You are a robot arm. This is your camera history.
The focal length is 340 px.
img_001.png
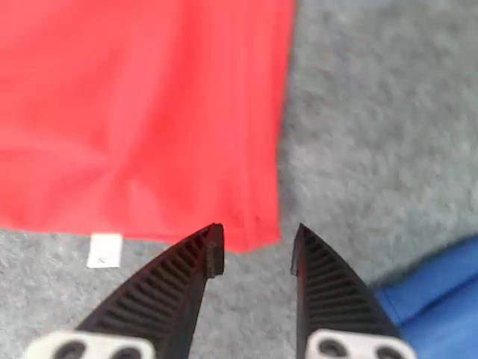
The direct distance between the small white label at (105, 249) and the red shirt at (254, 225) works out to 85 millimeters.
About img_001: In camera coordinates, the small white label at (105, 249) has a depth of 188 millimeters.
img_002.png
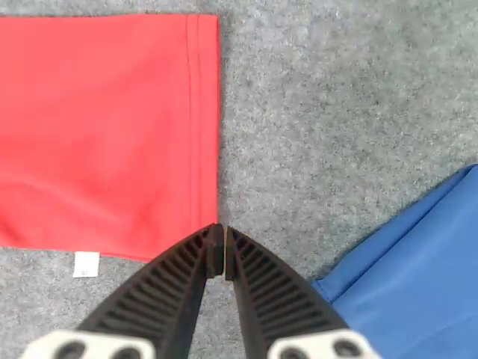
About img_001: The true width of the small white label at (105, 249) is 18 millimeters.
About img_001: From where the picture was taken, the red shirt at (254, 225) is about 180 millimeters away.
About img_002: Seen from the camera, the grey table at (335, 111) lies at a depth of 232 millimeters.
